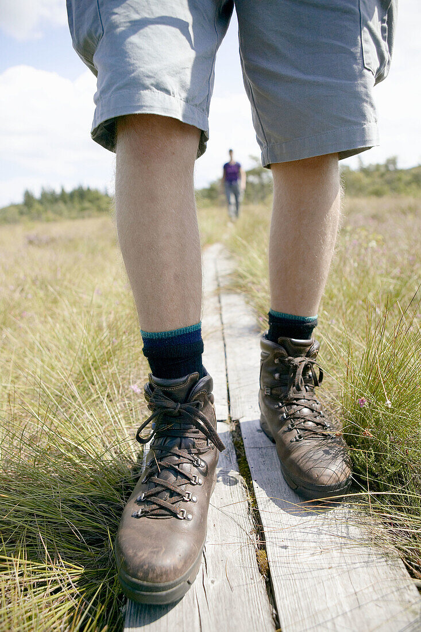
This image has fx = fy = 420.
How wide is the dark blue sock at pixel (174, 351) where the fingers would close on it? Tell me briefly. 8.3 cm wide.
Set the gripper width for the brown leather hiking boot at pixel (170, 492): how wide is it? Tell me briefly. 9.7 cm wide.
Guess how far the dark blue sock at pixel (174, 351) is from the lens. Tell me briefly. 58.3 cm or so.
